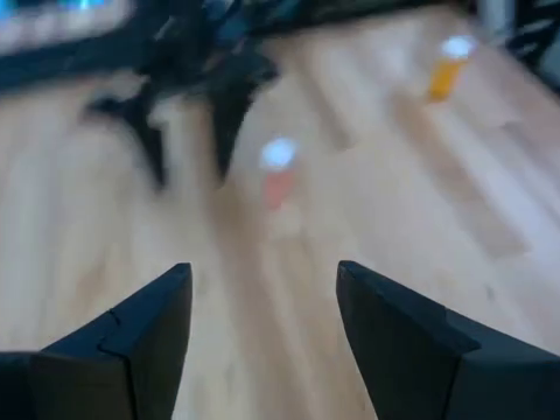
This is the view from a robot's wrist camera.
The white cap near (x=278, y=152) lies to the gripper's right.
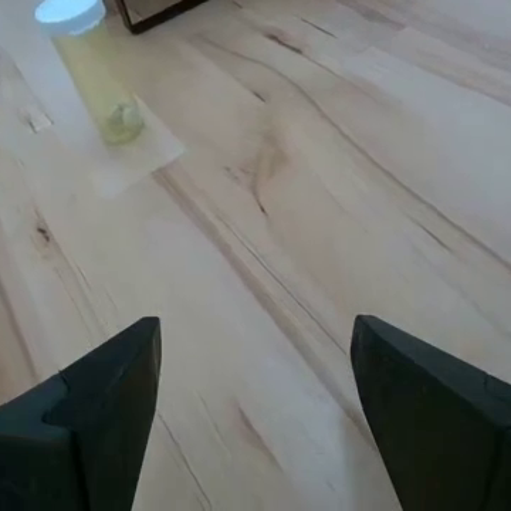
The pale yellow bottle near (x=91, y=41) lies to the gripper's left.
